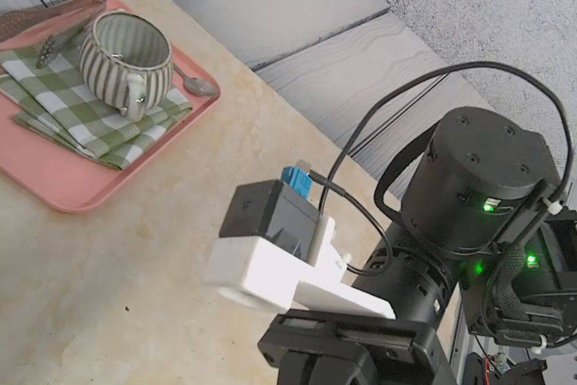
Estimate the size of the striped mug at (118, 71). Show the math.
Real size ≈ 10.9 cm
Opposite edges: (100, 98), (152, 24)
Size in pixels = √((152 - 100)² + (98 - 24)²) = 90 px
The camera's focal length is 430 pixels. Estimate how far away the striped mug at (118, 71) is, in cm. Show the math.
Depth = focal length · real size / size in pixels = 430 · 10.9 / 90 = 52.1 cm
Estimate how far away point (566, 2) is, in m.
0.558
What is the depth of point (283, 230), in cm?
17.1
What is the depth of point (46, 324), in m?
0.385
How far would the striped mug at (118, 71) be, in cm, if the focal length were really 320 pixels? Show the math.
Depth = focal length · real size / size in pixels = 320 · 10.9 / 90 = 38.8 cm
